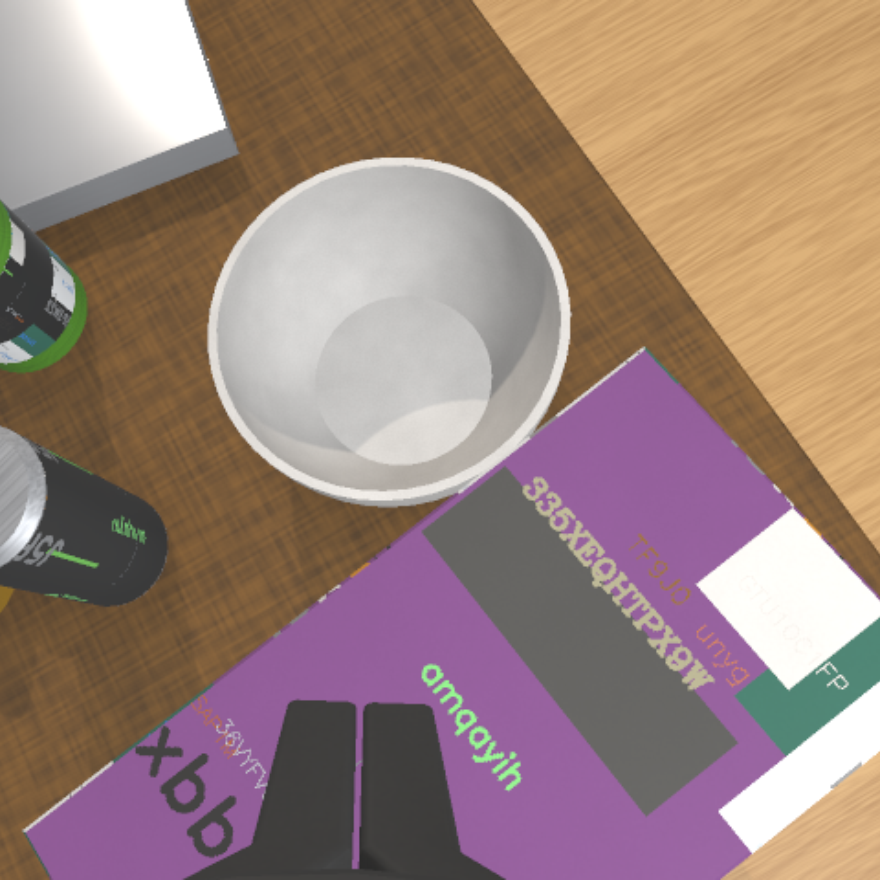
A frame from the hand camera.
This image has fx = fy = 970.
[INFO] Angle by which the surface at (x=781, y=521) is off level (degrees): 0
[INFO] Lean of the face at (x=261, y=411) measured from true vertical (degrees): 17
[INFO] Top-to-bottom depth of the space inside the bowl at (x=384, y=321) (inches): 2.9
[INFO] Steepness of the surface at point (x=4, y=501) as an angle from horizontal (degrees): 0
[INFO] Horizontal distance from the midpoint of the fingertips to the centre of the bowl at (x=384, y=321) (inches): 5.9
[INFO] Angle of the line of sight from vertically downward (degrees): 15
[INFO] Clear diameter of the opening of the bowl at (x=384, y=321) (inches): 5.4
